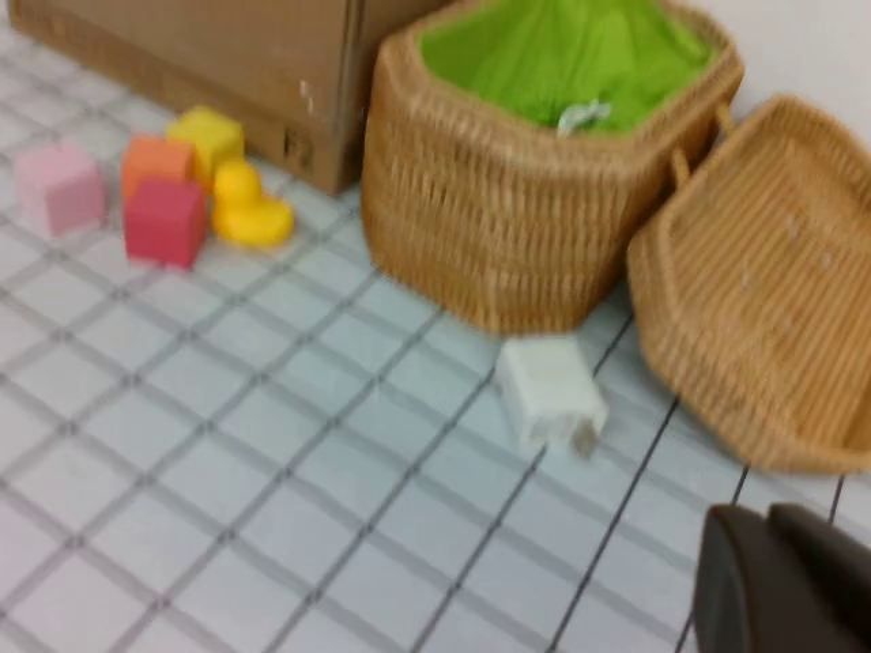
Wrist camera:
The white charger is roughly 0.049 metres across.
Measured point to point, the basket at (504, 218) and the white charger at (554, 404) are 0.105 metres apart.
